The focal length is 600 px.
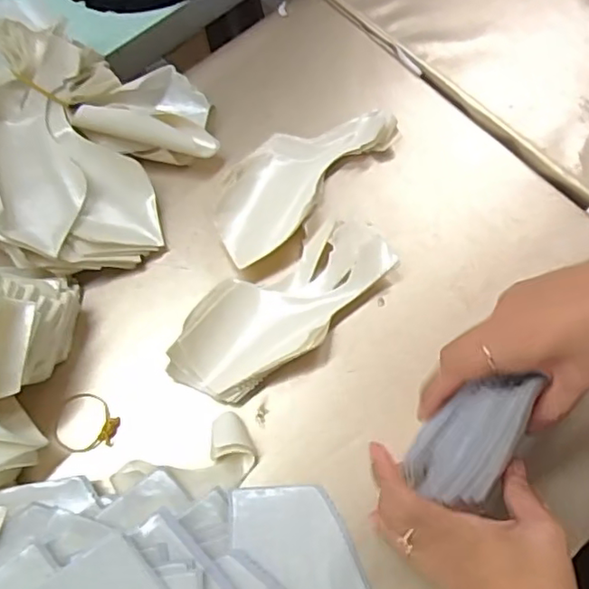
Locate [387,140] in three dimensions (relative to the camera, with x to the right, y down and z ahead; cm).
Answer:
(8.3, -13.6, 53.6)

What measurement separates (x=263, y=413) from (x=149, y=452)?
9.0cm

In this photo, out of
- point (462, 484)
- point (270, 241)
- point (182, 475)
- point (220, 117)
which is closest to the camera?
point (462, 484)

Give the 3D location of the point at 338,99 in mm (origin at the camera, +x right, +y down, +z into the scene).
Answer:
(42, -185, 577)

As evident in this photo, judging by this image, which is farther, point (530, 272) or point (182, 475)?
point (530, 272)

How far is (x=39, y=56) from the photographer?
0.500m

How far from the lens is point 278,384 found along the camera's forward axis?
18.34 inches

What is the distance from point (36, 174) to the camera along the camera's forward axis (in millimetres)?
471

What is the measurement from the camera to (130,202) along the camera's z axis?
49.9cm

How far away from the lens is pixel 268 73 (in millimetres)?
581

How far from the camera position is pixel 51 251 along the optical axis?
0.464 m

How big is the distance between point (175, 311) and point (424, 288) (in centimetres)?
20.7

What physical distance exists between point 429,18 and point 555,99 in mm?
147

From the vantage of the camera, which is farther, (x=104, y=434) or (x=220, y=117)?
(x=220, y=117)

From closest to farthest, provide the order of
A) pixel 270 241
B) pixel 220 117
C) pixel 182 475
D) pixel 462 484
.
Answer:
pixel 462 484
pixel 182 475
pixel 270 241
pixel 220 117

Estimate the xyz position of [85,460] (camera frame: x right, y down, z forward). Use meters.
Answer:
(-0.156, 0.125, 0.447)

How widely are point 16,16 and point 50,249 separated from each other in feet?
0.620

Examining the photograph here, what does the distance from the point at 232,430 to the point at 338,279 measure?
0.483 ft

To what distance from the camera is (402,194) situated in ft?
1.751

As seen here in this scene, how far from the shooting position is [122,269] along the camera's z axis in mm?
496

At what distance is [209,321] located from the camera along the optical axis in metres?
0.461

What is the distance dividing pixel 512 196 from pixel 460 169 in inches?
2.06

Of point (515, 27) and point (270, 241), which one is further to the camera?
point (515, 27)
